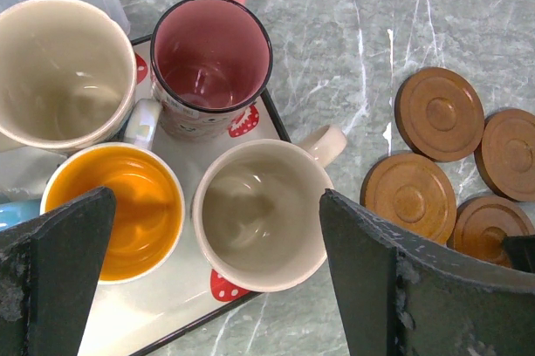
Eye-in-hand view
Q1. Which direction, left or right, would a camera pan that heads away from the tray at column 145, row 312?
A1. right

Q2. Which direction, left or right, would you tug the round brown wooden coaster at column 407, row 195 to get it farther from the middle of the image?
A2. right

